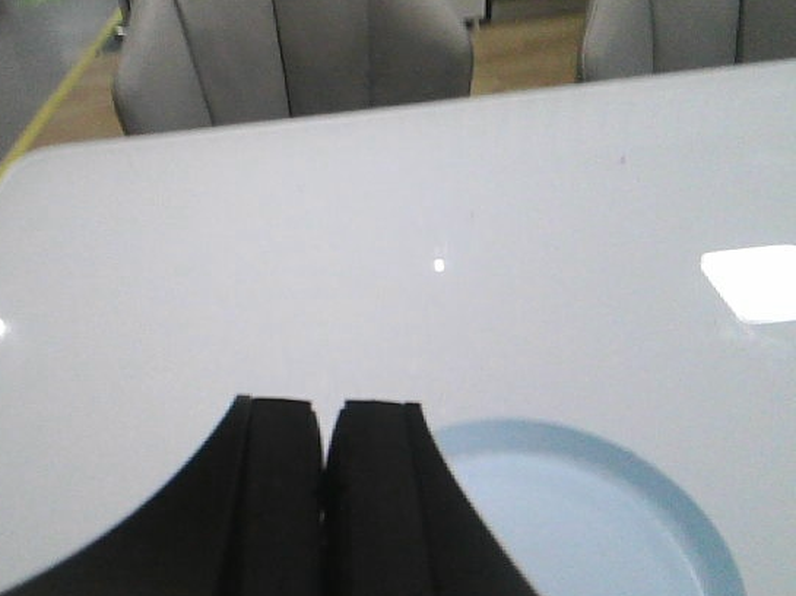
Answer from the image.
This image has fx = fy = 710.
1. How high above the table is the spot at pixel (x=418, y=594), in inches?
10.3 inches.
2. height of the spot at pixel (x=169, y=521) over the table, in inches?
10.5 inches.
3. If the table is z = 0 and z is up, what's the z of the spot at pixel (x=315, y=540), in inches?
10.3 inches.
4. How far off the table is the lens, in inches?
13.1 inches.
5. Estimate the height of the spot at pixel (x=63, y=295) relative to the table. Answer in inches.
0.0 inches.
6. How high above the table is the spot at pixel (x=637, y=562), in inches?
0.0 inches.
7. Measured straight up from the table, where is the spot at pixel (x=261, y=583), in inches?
10.4 inches.
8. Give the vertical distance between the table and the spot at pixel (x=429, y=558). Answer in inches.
10.2 inches.
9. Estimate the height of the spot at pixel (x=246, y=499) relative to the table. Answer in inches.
10.3 inches.
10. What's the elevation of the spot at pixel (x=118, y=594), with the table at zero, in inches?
10.7 inches.
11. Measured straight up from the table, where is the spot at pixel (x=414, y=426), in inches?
9.9 inches.
